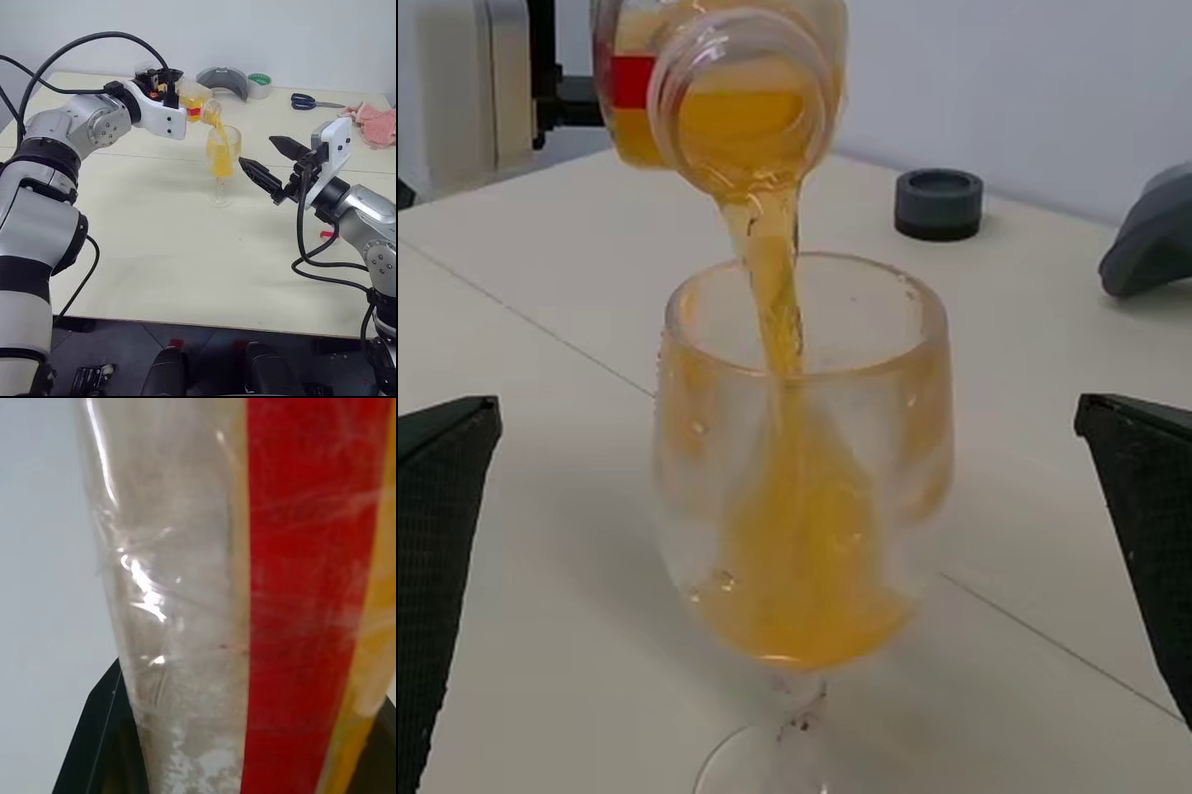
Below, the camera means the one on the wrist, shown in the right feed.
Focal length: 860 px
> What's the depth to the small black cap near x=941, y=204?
approx. 62.5 cm
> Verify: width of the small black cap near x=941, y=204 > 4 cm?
yes
